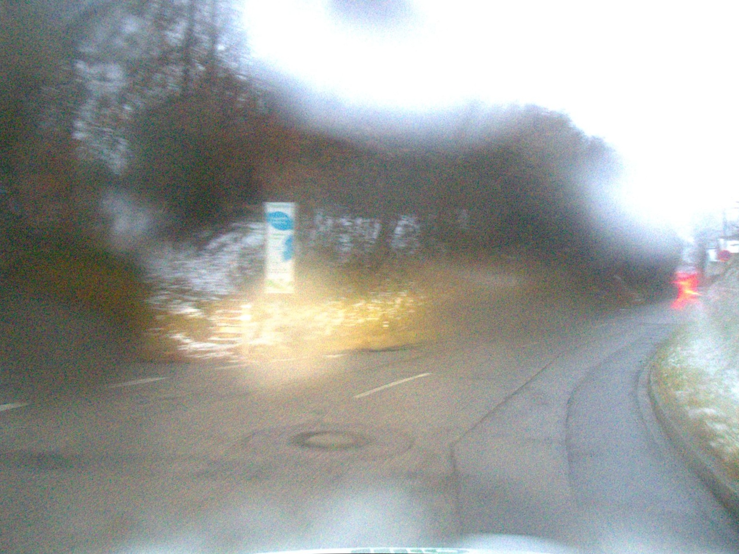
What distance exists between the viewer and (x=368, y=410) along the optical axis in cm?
870

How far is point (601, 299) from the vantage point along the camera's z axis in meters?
46.0

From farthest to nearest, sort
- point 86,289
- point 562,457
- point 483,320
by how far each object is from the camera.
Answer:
point 483,320
point 86,289
point 562,457

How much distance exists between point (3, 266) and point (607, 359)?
22.6 metres

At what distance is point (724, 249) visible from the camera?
37.9m

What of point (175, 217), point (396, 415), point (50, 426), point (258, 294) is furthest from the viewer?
point (175, 217)

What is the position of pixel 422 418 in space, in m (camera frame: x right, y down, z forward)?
(0.59, 1.49, 8.24)

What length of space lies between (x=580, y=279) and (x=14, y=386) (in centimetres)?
4144

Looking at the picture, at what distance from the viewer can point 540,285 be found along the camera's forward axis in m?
36.1

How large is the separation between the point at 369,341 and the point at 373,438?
10377 mm

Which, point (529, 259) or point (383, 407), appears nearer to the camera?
point (383, 407)

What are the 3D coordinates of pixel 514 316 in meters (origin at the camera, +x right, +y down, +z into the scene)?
(5.53, 1.44, 28.35)

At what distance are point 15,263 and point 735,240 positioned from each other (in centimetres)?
3298

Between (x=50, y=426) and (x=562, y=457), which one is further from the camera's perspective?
(x=50, y=426)

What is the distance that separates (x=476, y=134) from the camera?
23.3 m

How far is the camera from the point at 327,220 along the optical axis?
19.3 meters

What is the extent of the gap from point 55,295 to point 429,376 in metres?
13.5

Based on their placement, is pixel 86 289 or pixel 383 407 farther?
pixel 86 289

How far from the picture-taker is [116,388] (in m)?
10.1

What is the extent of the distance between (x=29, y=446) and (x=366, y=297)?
12.9m

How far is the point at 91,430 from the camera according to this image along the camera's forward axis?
725 cm

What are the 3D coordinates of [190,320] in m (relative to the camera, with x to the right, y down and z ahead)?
(-3.79, 0.88, 15.77)

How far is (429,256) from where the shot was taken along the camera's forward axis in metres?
25.5
